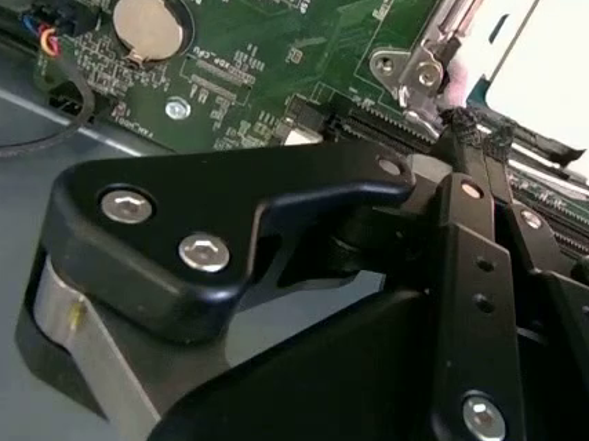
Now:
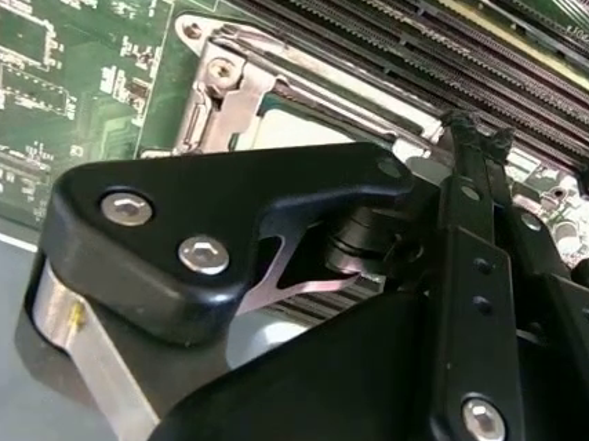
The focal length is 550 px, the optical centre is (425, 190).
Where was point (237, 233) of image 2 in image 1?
on the gripper
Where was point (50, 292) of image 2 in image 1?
on the gripper
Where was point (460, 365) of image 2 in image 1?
on the gripper
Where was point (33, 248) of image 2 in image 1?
hidden
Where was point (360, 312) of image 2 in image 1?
on the gripper
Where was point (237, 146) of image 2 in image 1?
[501, 33]
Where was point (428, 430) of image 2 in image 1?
on the gripper
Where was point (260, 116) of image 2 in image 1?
out of view
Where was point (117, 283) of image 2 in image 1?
on the gripper
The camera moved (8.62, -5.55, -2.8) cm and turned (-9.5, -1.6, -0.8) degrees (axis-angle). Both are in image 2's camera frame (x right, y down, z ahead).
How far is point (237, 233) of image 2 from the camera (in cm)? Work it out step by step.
Match in image 1: it moves with the camera, so can't triangulate
Depth ≈ 7.8 cm
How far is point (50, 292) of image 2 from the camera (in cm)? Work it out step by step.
Match in image 1: it moves with the camera, so can't triangulate
Depth ≈ 7.4 cm
